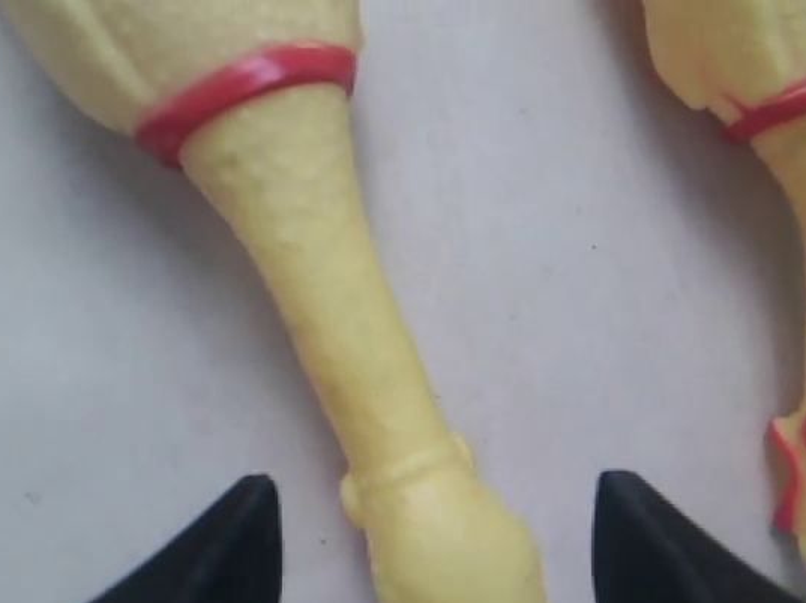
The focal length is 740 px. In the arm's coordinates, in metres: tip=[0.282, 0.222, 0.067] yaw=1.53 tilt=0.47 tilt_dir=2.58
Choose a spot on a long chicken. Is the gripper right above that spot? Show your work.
Long chicken: at (233, 89)
Spot straight below the gripper: (386, 484)
Gap right in the image ≈ -0.034 m
Gap up in the image ≈ 0.080 m
Image right, in the arm's axes = (cos(yaw), sin(yaw)) = (cos(1.53), sin(1.53)) = (0.041, 0.999)
Image up, in the arm's axes = (-sin(yaw), cos(yaw)) = (-0.999, 0.041)
Move = gap right · image right + gap up · image up = -0.034 · (0.041, 0.999) + 0.080 · (-0.999, 0.041) = (-0.081, -0.031) m
Target = tip + move = (0.282, 0.222) + (-0.081, -0.031) = (0.201, 0.191) m
Distance to move = √((-0.081)² + (-0.031)²) = 0.087 m
Lined up (within 0.02 m)? 0.087 ≥ 0.02, so no
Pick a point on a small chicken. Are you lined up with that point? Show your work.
Small chicken: at (803, 78)
Spot straight below the gripper: (386, 484)
Gap right in the image ≈ 0.107 m
Gap up in the image ≈ 0.102 m
Image right, in the arm's axes = (cos(yaw), sin(yaw)) = (cos(1.53), sin(1.53)) = (0.041, 0.999)
Image up, in the arm's axes = (-sin(yaw), cos(yaw)) = (-0.999, 0.041)
Move = gap right · image right + gap up · image up = 0.107 · (0.041, 0.999) + 0.102 · (-0.999, 0.041) = (-0.098, 0.111) m
Target = tip + move = (0.282, 0.222) + (-0.098, 0.111) = (0.184, 0.333) m
Distance to move = √((-0.098)² + 0.111²) = 0.148 m
Lined up (within 0.02 m)? 0.148 ≥ 0.02, so no
